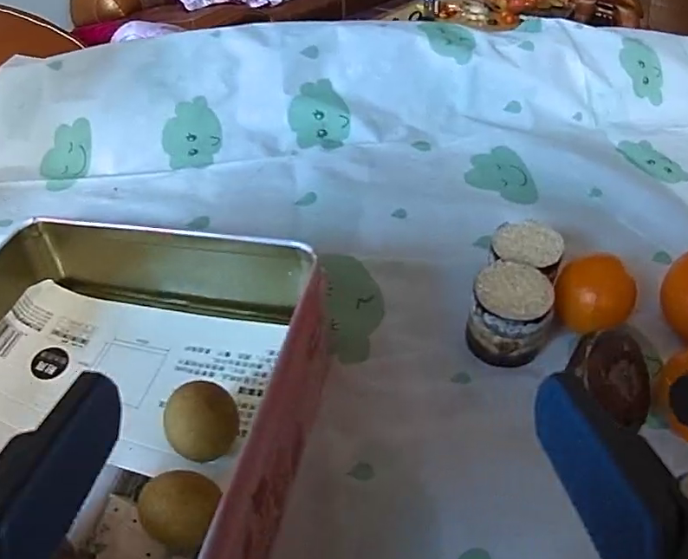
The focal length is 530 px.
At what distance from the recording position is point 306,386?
0.579 ft

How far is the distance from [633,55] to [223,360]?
40.8 cm

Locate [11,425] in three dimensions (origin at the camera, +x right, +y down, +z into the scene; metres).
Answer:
(-0.135, 0.064, 0.182)

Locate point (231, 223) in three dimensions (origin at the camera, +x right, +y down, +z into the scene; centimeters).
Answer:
(-6.3, -3.1, 29.2)

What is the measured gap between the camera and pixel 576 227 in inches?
10.81

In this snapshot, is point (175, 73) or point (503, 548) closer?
point (503, 548)

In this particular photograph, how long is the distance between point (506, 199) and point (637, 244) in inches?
3.20

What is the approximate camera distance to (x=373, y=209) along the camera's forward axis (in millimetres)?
289

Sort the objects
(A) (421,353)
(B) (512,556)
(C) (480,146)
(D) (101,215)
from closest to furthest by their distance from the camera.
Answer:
(B) (512,556) → (A) (421,353) → (D) (101,215) → (C) (480,146)

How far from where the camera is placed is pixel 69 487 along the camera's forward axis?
0.080m

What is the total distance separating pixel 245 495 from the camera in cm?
12.4

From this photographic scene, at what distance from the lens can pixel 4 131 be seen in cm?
33.8

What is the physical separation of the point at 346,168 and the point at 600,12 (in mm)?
3271

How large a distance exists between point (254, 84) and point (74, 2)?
97.18 inches

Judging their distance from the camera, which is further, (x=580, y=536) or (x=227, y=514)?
(x=580, y=536)

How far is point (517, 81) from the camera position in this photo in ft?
1.213

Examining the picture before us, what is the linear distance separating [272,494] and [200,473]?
0.024 metres

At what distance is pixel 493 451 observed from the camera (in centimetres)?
17.7

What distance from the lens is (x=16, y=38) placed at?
0.968 metres

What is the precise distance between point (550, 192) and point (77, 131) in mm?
329

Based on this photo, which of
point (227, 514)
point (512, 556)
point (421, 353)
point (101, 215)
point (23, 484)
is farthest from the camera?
point (101, 215)

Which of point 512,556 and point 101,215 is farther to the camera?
point 101,215

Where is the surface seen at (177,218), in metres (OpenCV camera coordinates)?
(-0.097, -0.034, 0.296)
